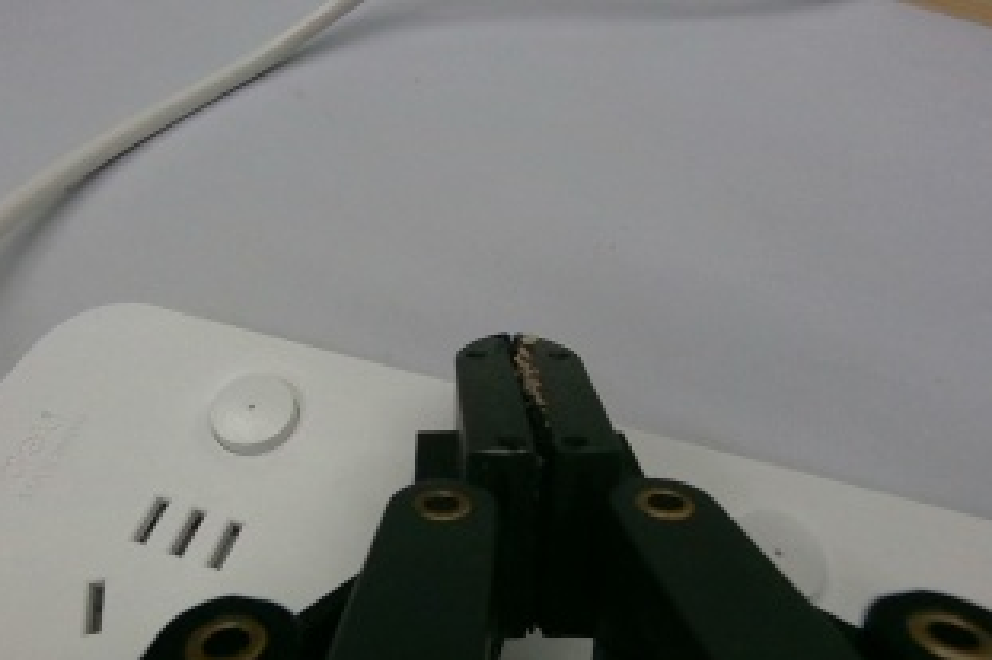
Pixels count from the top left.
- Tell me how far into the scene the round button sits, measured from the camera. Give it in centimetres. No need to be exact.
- about 12 cm
